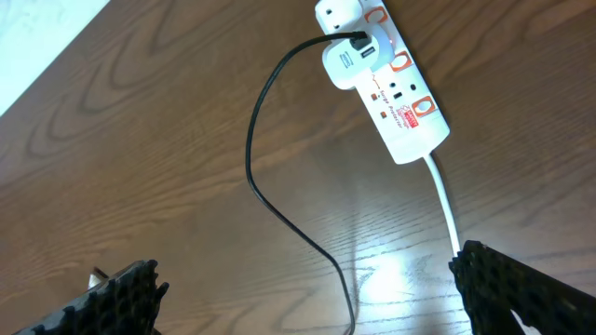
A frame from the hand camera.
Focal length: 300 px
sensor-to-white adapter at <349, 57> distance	0.30 meters.
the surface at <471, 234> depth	0.34 meters.
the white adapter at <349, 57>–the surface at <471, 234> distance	0.24 meters.
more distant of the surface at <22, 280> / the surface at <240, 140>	The surface at <22, 280>.
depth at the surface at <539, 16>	0.29 meters.
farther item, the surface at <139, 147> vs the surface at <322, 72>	The surface at <139, 147>.
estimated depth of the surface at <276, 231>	0.44 meters.
